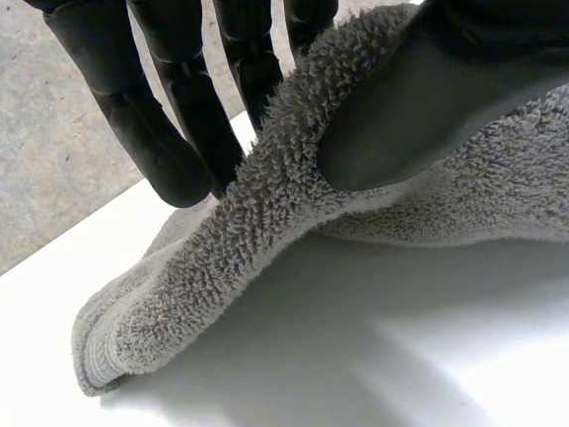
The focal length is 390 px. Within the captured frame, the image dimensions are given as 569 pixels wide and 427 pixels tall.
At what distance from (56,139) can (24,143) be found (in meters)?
0.046

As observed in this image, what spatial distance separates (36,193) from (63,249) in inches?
4.55

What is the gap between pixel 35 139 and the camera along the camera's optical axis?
63.1 centimetres

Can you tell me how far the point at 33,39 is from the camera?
1.962 ft

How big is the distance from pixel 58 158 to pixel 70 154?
1.9cm

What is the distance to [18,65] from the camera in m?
0.597

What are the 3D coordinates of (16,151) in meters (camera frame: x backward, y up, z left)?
(-0.623, 0.099, 0.429)

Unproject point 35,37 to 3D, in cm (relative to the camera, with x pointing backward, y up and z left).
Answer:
(-59.8, 27.1, 38.5)

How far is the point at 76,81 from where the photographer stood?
2.093ft

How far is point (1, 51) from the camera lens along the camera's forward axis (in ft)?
1.916

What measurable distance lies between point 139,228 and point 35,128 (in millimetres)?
278

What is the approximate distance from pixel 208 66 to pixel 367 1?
1.345ft

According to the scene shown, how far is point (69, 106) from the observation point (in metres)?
0.642

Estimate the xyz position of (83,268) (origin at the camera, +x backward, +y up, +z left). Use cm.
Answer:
(-50.6, -7.1, 26.0)

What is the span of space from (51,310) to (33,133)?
1.079 ft

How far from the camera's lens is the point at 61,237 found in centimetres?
67.1

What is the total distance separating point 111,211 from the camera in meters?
0.654

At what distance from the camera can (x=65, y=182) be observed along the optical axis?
66.7 cm
